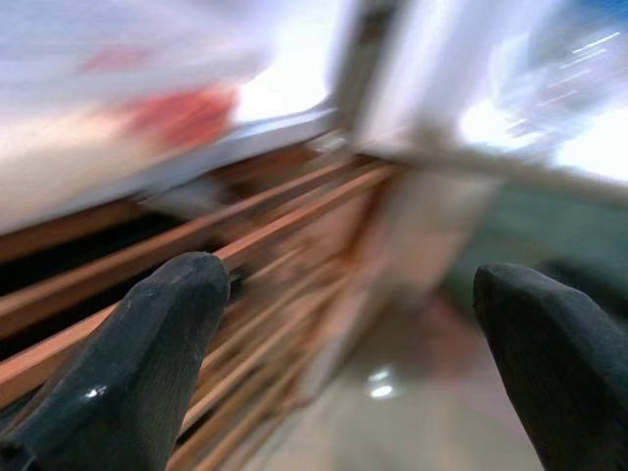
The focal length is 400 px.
(1) Along the viewing direction, how far away is the surface at (489, 105) in cm? Reply in plain English.
Solution: The depth is 33.3 cm.
(2) How far away does the surface at (22, 360) sit from the point where this was shot in cm? Reply in plain English.
Solution: The depth is 15.9 cm.
(3) How much distance lies between the surface at (325, 348) and the surface at (22, 360), point to point in cm? Reply in plain English.
Solution: 66.4 cm or so.
